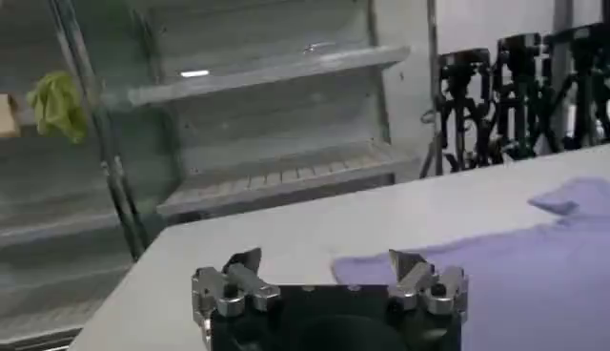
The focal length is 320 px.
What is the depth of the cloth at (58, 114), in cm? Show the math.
True span ≈ 18.2 cm
Edges: (45, 75), (66, 137)
Apparent span = √((66 - 45)² + (137 - 75)²) = 65 px
Distance from the camera = focal length × true span / apparent span = 320 × 18.2 / 65 = 89.6 cm
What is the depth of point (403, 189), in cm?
65.9
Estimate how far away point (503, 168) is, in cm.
67.8
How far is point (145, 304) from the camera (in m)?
0.412
